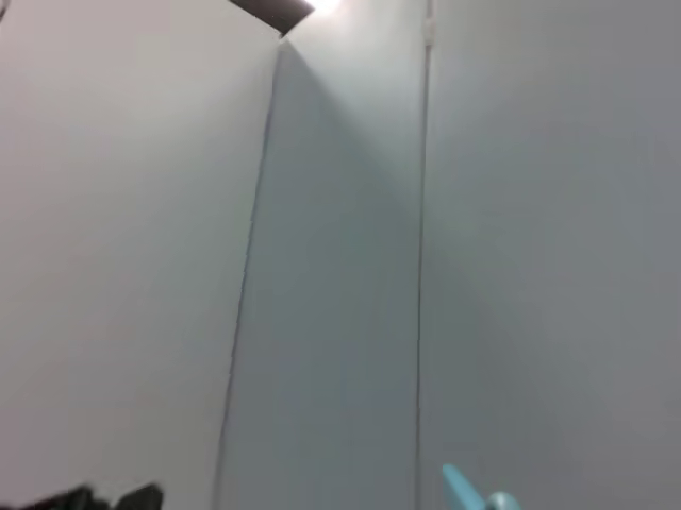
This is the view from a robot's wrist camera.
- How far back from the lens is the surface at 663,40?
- Approximately 52.0 cm.
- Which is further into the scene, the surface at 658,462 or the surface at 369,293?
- The surface at 369,293.
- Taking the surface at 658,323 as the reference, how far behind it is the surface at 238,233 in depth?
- Approximately 51.9 cm.
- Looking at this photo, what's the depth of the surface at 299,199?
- Approximately 88.6 cm.
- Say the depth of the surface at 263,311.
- Approximately 87.7 cm.
